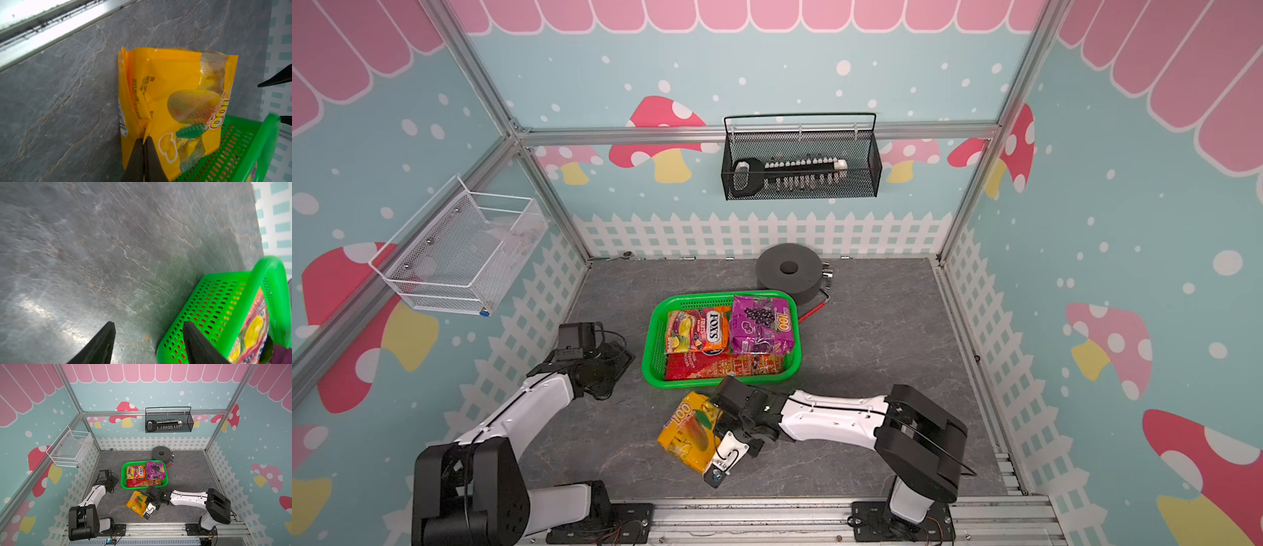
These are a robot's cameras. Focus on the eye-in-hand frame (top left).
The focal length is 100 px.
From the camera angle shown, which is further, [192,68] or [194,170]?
[194,170]

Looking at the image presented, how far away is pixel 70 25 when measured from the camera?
3.67 inches

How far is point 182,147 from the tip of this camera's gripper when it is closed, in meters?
0.069

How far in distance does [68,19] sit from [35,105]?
0.079 meters

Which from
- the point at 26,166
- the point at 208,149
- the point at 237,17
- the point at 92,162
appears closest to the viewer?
the point at 26,166

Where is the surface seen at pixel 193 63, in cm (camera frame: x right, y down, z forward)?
(6.0, -2.8, 12.2)

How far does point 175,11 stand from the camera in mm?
143

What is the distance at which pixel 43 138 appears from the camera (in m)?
0.101

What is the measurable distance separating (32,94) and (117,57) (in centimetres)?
8.3

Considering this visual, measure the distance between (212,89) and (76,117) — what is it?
176 mm

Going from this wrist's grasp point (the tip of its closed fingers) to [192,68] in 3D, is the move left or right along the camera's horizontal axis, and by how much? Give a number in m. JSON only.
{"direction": "right", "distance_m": 0.057}

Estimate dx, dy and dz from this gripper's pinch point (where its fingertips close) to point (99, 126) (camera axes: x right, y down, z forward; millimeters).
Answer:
(-55, -8, 30)

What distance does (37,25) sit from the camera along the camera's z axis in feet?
0.274

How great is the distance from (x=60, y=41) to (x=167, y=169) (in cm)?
16.7

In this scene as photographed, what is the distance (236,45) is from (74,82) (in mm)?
342

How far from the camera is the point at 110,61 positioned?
0.380ft

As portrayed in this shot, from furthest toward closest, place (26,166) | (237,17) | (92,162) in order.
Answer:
(237,17)
(92,162)
(26,166)

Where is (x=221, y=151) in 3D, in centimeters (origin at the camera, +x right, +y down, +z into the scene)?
(13.4, 10.0, 17.4)

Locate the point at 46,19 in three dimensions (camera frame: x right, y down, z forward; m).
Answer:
(-0.082, -0.054, 0.085)

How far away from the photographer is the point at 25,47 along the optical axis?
0.273ft

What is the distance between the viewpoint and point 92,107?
117 millimetres

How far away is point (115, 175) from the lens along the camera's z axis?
0.154 m

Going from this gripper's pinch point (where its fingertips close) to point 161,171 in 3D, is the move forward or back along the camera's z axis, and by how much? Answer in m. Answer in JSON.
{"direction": "back", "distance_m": 0.031}

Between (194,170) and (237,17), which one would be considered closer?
(194,170)

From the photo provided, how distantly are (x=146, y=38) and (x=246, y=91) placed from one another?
419 mm

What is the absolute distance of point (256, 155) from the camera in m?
0.155

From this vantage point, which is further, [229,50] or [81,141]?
[229,50]
